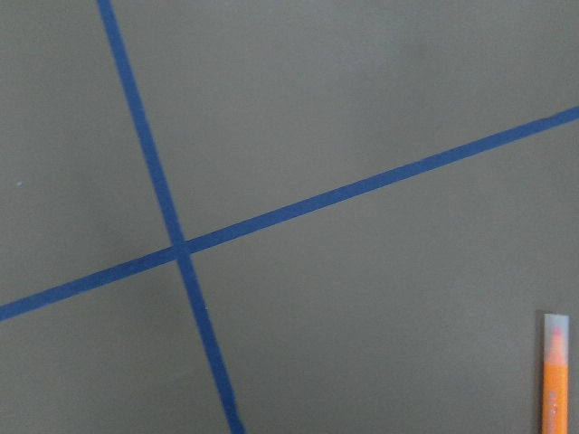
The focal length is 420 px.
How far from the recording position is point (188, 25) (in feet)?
1.057

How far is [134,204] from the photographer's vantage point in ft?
1.004

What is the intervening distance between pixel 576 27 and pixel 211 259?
0.359m

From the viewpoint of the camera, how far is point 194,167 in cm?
31.2

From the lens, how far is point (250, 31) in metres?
0.326

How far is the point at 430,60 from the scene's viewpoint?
0.337m

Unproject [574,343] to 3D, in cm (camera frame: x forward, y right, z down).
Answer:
(32.2, 21.9, 9.6)

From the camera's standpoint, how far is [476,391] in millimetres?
315

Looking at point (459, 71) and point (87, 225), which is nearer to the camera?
point (87, 225)

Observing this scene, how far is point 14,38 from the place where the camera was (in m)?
0.310

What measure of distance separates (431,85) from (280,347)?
0.236m

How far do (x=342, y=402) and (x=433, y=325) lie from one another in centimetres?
8.9

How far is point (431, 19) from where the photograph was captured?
34.1 centimetres

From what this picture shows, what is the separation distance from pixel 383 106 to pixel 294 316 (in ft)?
0.579

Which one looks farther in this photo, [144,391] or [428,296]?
[428,296]

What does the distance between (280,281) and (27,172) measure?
0.654 feet

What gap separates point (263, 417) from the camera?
0.300 meters

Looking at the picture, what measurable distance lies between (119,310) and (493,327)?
278 millimetres

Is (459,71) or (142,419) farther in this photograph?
(459,71)

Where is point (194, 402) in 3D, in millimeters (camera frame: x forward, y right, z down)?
(297, -67, 130)

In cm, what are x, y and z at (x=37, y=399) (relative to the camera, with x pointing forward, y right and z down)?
(28.8, -17.4, 12.5)
